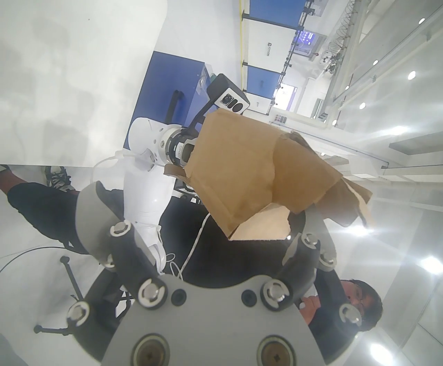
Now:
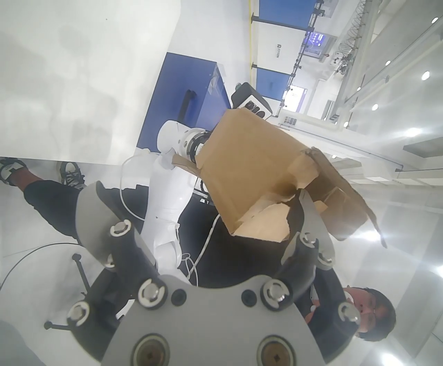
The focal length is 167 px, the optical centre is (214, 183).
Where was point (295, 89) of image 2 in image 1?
[285, 88]
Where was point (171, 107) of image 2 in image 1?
[159, 108]
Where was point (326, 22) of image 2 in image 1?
[316, 21]
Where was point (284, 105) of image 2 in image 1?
[275, 103]
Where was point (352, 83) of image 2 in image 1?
[340, 82]
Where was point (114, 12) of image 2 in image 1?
[96, 11]
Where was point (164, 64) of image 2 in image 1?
[151, 63]
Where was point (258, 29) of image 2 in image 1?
[248, 27]
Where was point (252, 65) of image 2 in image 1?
[242, 63]
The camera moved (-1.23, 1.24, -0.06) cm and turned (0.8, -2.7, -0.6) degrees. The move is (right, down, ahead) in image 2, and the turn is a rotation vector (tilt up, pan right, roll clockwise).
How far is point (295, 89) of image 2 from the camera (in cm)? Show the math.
In image 1: (285, 88)
Lens distortion: small
With the camera's turn undone = (285, 88) rotated by (-0.8, 2.7, 0.6) degrees = (295, 90)
Parallax in y = 90 − 89 = 1 px, too small to triangulate
Estimated depth ≈ 561.3 cm
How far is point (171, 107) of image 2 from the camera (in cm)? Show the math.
In image 1: (159, 108)
Lens distortion: small
With the camera's turn undone = (159, 108) rotated by (-0.8, 2.7, 0.6) degrees = (169, 111)
Parallax in y = 111 − 107 = 4 px, too small to triangulate
Estimated depth ≈ 62.1 cm
